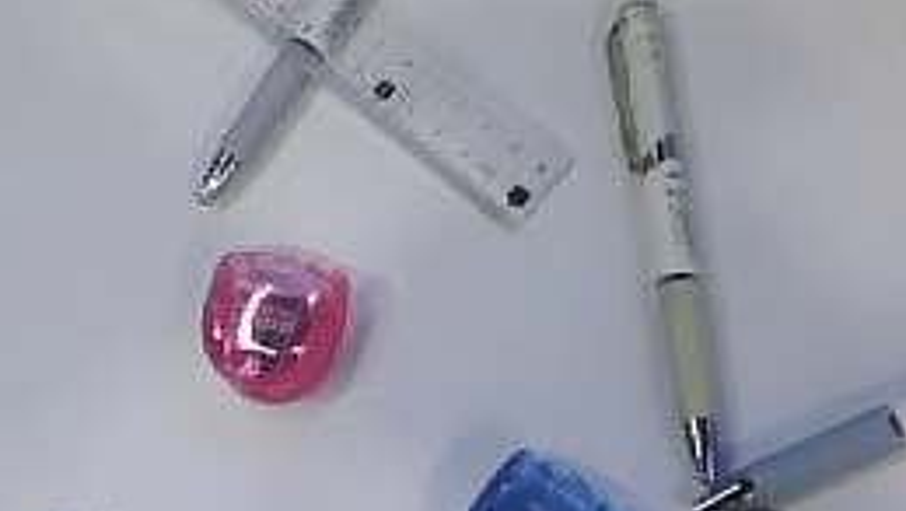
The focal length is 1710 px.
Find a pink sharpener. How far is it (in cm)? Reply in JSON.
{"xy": [278, 313], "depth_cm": 46.3}
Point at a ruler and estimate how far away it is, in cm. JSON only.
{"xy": [407, 92], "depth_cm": 49.7}
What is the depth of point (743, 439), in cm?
45.1
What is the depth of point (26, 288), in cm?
49.8
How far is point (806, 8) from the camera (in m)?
0.491
